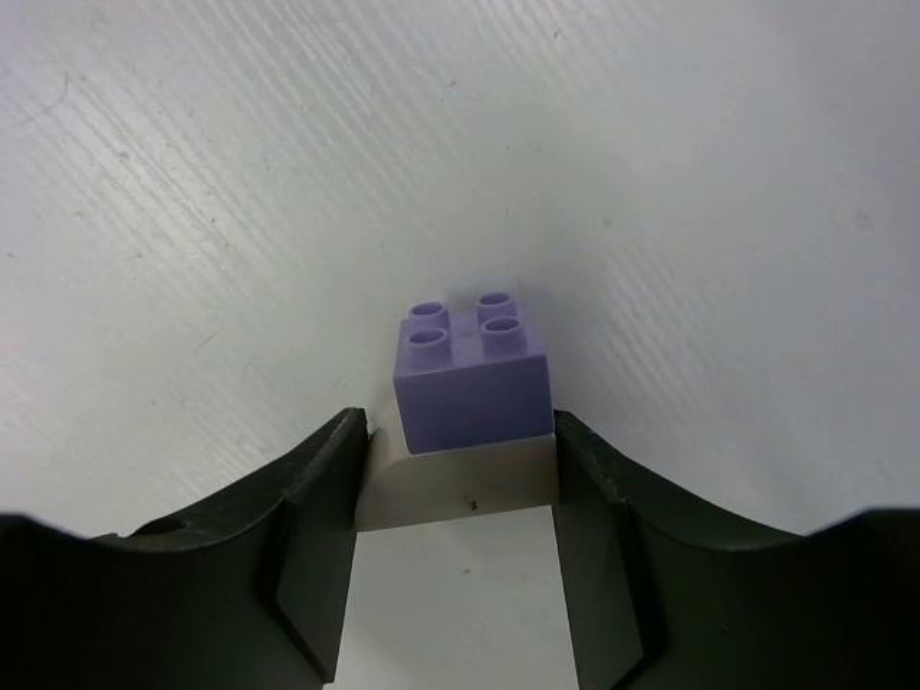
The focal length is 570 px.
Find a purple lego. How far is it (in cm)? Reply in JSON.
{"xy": [470, 374], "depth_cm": 11.4}
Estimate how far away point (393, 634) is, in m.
0.182
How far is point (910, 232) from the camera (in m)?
0.132
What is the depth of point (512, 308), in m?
0.129
